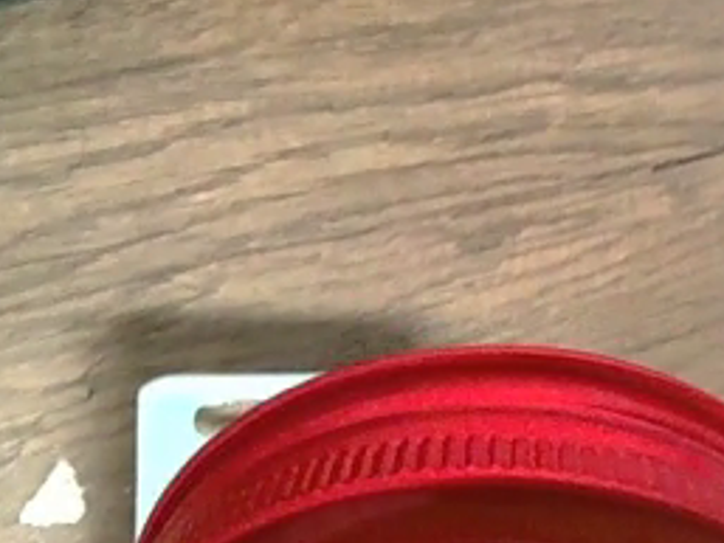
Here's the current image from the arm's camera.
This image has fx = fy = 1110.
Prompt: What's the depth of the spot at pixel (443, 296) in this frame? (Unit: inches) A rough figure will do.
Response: Looks like 12 in.

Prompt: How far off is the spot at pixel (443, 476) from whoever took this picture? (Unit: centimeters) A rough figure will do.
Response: Looks like 7 cm.

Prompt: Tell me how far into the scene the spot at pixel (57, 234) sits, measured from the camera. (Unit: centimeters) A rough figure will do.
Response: Roughly 27 cm from the viewpoint.

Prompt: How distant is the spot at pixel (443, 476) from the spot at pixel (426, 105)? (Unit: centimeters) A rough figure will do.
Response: Straight line: 24 cm.

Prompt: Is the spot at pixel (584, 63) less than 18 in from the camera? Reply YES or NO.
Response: YES

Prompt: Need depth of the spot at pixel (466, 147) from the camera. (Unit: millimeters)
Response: The spot at pixel (466, 147) sits about 308 mm away.

